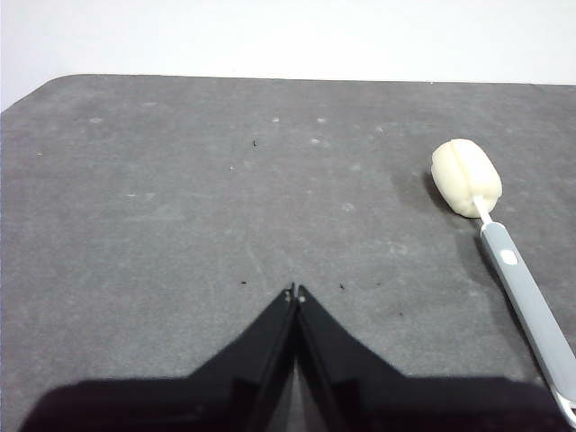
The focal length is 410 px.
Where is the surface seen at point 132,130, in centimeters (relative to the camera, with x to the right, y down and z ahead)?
(-20.1, -10.8, 51.0)

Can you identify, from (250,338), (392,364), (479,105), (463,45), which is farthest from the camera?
(463,45)

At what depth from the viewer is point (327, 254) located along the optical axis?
32.7cm

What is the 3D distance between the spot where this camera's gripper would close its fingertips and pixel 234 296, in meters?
0.161

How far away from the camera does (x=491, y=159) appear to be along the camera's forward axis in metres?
0.484

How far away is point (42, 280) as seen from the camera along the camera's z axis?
291 mm

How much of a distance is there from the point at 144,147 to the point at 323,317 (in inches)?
16.64

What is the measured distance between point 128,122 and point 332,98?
30.1cm

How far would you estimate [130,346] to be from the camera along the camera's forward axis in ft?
0.816

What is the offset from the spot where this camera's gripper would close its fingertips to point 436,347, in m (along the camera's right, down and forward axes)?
(0.088, 0.055, 0.124)

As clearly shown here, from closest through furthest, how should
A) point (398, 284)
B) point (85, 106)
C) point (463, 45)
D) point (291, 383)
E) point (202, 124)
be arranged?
point (291, 383), point (398, 284), point (202, 124), point (85, 106), point (463, 45)

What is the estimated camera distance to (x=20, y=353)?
24.1 cm

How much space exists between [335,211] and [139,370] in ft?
0.698

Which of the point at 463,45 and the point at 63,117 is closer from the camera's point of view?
the point at 63,117

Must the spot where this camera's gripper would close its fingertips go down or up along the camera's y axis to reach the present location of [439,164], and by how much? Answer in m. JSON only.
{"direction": "up", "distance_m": 0.077}

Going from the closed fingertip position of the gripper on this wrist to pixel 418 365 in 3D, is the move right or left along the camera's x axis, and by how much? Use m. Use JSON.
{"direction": "right", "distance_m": 0.074}

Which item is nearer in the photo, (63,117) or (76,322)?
(76,322)

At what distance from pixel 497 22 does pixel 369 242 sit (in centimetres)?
54.3

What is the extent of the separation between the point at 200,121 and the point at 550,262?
16.70 inches

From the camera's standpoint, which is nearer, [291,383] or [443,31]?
[291,383]

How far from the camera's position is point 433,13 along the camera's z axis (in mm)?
661

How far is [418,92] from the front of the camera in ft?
2.238

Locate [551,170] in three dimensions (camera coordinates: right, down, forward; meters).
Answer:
(0.291, -0.052, 0.466)

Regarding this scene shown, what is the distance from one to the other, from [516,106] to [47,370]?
0.685 metres

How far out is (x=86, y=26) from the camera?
0.651m

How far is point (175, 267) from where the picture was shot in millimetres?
308

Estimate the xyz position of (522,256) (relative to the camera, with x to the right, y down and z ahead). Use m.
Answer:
(0.187, 0.033, 0.337)
